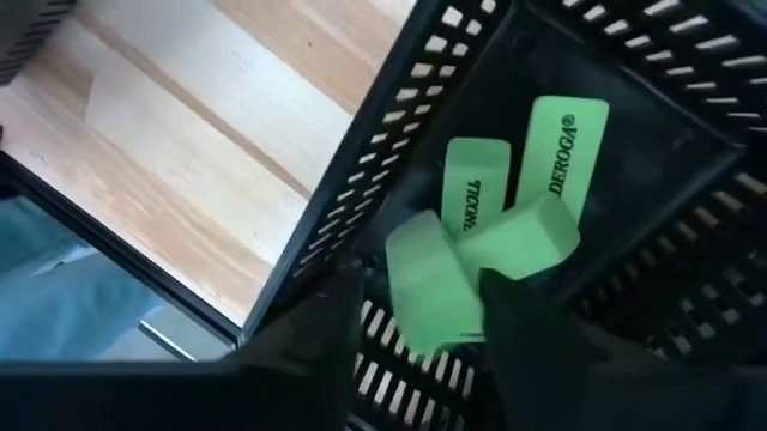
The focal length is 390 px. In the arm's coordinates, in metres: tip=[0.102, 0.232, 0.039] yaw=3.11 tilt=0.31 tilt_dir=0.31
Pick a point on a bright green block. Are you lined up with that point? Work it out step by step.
Bright green block: pixel (430, 281)
Spot straight below the gripper: (431, 253)
Gap right in the picture: about 0.001 m
Gap up in the picture: about -0.007 m
Picture right, in the arm's axes = (cos(yaw), sin(yaw)) = (cos(3.11), sin(3.11)) = (-1.000, 0.032)
Picture up, in the arm's axes = (-sin(yaw), cos(yaw)) = (-0.032, -1.000)
Move = gap right * picture right + gap up * picture up = 0.001 * (-1.000, 0.032) + (-0.007) * (-0.032, -1.000) = (-0.001, 0.007) m
New position = tip + move = (0.102, 0.232) + (-0.001, 0.007) = (0.101, 0.239) m
Distance to move = sqrt((-0.001)^2 + 0.007^2) = 0.007 m
Lined up (within 0.02 m)? 0.007 < 0.02, so yes
